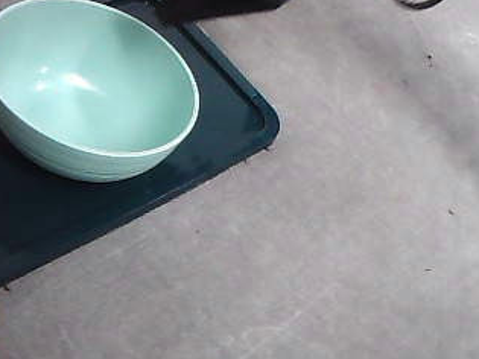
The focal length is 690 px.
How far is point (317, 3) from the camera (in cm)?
65.4
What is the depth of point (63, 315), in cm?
37.3
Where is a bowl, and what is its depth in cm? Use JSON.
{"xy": [93, 96], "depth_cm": 46.0}
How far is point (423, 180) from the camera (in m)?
0.58
